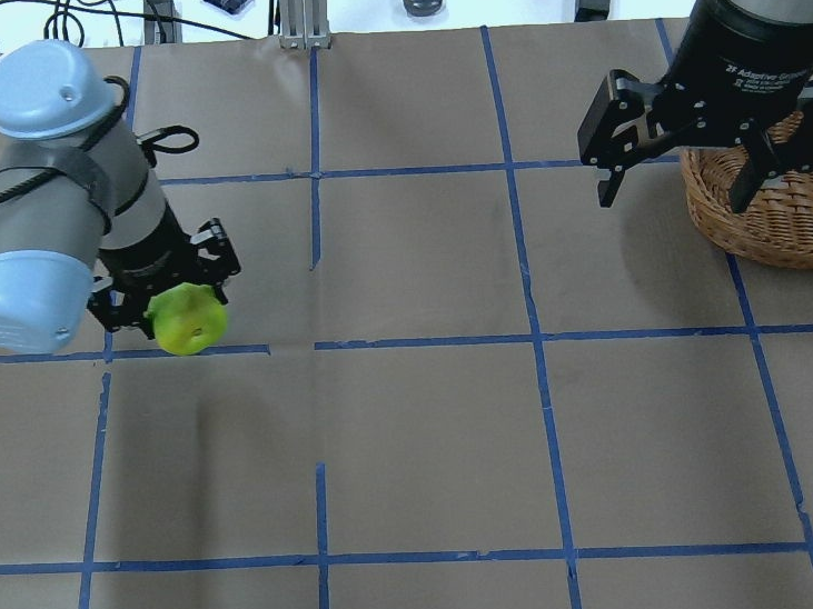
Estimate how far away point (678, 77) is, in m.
0.456
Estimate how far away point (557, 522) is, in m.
0.792
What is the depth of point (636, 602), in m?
0.750
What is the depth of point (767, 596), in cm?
74.9
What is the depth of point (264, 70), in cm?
105.3
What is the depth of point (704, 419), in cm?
82.9
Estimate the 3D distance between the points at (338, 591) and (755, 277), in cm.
59.6
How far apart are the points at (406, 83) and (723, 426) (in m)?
0.575
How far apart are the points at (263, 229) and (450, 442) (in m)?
0.346
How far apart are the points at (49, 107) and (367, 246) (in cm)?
51.8
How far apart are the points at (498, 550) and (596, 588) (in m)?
0.099
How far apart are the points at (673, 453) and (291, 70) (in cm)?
67.5
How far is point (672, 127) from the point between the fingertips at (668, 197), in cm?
8.5
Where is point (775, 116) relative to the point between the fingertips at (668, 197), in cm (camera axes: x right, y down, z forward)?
2.4, -3.2, -8.7
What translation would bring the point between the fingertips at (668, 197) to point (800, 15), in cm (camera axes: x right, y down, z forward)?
-1.5, -5.6, -17.2
